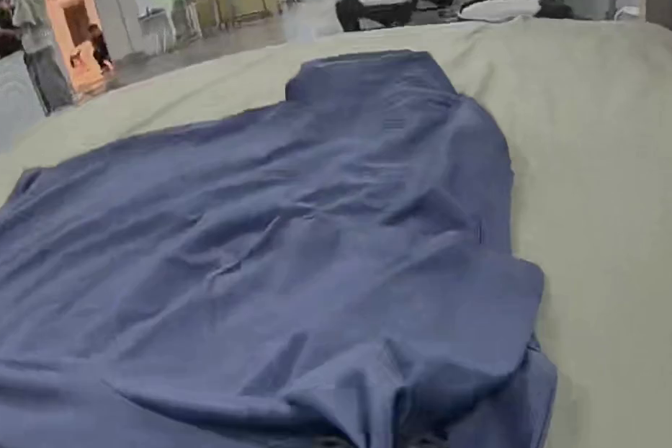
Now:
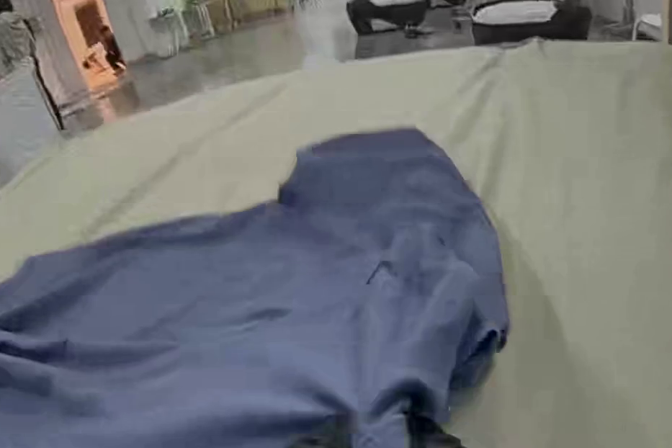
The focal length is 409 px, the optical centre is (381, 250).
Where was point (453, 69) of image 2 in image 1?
[440, 35]
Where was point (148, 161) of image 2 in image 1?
[147, 109]
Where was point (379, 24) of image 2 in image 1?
[367, 23]
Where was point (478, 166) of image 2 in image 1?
[469, 85]
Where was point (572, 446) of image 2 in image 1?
[585, 252]
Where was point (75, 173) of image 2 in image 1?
[71, 129]
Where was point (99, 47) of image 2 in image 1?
[86, 45]
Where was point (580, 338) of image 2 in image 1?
[577, 181]
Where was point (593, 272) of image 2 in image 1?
[581, 144]
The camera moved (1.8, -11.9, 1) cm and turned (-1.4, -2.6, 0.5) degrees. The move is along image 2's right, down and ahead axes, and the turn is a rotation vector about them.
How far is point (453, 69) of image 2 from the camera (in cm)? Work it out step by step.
In image 1: (440, 35)
Lens distortion: too large to triangulate
Estimated depth ≈ 76.4 cm
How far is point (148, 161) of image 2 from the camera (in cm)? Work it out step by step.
In image 1: (147, 109)
Lens distortion: too large to triangulate
Estimated depth ≈ 68.3 cm
